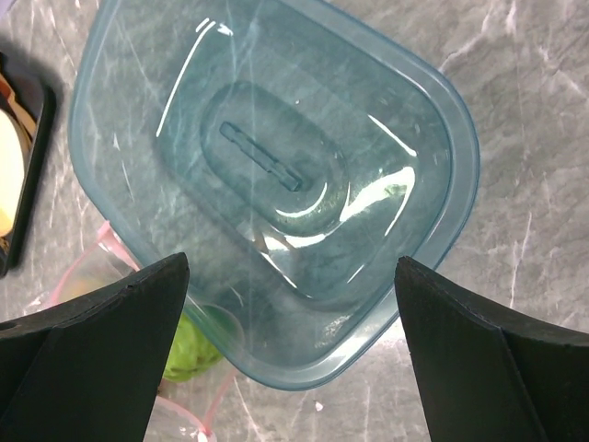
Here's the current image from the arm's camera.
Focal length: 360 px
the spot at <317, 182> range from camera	32 centimeters
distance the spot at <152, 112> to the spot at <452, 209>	34 centimeters
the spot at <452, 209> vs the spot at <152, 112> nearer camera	the spot at <452, 209>
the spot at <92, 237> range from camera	49 centimeters
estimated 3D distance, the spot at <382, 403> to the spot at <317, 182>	20 centimeters
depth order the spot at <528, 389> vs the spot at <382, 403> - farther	the spot at <382, 403>
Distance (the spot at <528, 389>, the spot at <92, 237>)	53 centimeters
